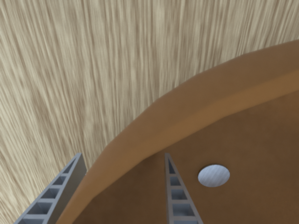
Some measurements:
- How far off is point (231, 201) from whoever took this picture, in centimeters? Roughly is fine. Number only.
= 14
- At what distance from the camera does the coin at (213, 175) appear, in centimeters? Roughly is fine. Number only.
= 13
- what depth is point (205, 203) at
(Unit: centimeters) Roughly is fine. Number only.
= 14
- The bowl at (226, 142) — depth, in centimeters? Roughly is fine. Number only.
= 12
